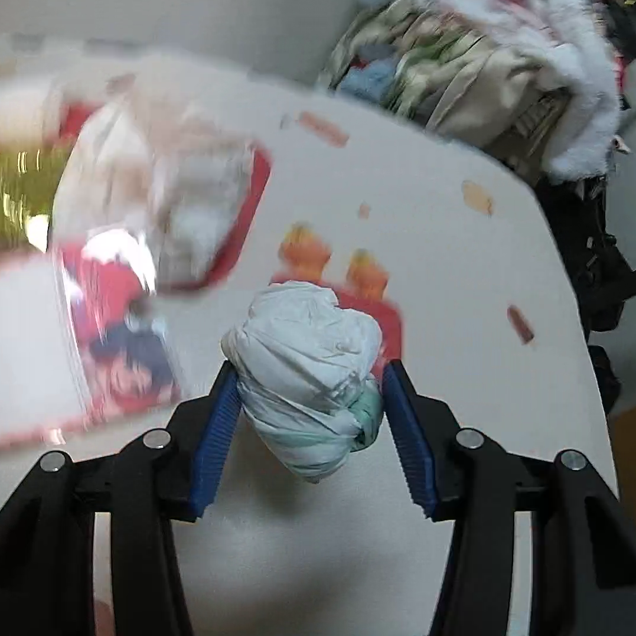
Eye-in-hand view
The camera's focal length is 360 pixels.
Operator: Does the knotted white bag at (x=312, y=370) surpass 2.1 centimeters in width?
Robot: Yes
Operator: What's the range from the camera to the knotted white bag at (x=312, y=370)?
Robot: 9.6 centimeters
